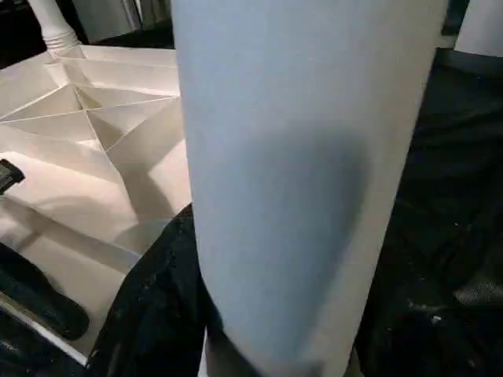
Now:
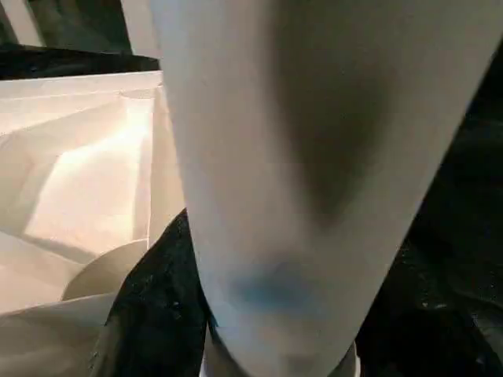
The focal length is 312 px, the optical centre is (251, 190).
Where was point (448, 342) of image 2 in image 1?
on the gripper
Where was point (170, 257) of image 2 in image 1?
on the gripper
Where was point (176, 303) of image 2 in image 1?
on the gripper
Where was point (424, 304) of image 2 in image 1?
on the gripper
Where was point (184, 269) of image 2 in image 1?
on the gripper
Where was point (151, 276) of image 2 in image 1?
on the gripper
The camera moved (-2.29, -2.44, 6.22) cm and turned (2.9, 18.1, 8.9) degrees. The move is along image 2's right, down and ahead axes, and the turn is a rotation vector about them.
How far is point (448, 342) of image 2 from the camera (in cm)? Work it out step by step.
In image 1: it moves with the camera, so can't triangulate
Depth by eye ≈ 5.7 cm
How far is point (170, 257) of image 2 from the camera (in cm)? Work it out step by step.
In image 1: it moves with the camera, so can't triangulate
Depth by eye ≈ 7.2 cm
